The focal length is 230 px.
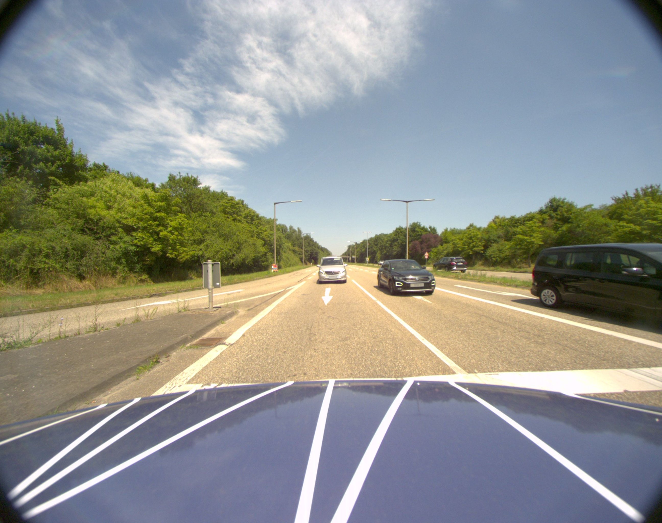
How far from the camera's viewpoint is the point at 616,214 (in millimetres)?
26207

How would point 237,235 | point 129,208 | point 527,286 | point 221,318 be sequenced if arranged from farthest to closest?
point 237,235, point 129,208, point 527,286, point 221,318

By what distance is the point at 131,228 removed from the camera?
1945 centimetres

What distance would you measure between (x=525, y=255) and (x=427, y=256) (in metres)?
17.1

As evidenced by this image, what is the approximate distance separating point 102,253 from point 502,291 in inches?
925

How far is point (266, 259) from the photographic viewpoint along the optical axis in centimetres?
3679

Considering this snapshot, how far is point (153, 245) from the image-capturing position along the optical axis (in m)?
16.9

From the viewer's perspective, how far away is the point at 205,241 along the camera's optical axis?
22825 mm

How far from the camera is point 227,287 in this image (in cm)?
1532

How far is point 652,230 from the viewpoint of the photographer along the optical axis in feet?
65.2

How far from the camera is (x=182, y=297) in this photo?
37.4ft

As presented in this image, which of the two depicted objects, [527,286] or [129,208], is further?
[129,208]

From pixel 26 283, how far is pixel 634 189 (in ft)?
174

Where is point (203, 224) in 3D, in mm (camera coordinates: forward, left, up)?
(22396, 12439, 3860)

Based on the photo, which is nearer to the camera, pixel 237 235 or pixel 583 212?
pixel 237 235

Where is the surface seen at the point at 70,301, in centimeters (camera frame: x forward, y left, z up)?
(947, 1068, -154)

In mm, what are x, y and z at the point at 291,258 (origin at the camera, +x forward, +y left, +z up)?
(65742, 11666, 1603)

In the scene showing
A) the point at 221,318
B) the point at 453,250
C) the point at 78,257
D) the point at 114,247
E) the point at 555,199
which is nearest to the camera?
the point at 221,318

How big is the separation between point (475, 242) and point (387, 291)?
33.5 metres

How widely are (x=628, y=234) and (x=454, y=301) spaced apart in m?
25.8

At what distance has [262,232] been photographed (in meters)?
35.8

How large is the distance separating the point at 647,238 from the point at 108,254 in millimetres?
42771

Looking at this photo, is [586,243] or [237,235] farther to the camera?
[586,243]
